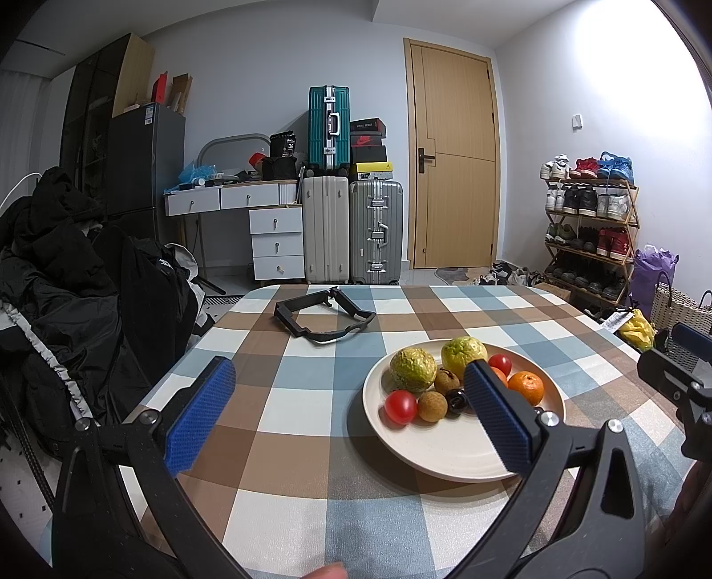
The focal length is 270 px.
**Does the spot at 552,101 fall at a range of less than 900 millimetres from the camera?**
nope

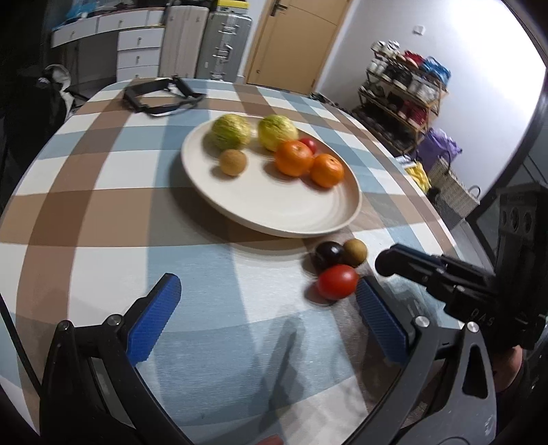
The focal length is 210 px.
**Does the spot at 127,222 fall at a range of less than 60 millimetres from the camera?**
nope

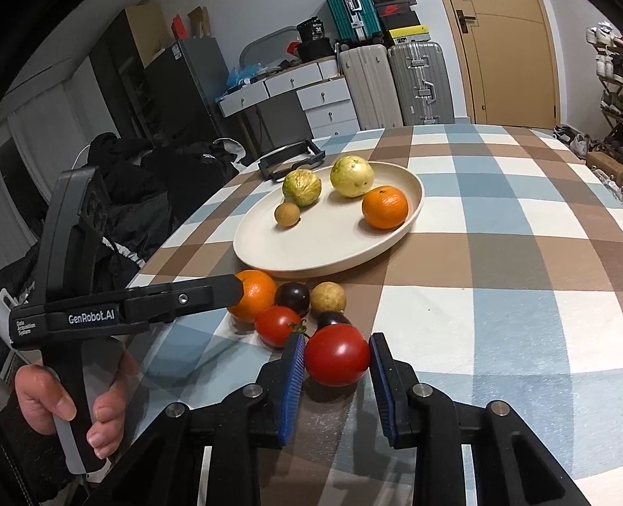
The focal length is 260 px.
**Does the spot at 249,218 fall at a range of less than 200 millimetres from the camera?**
nope

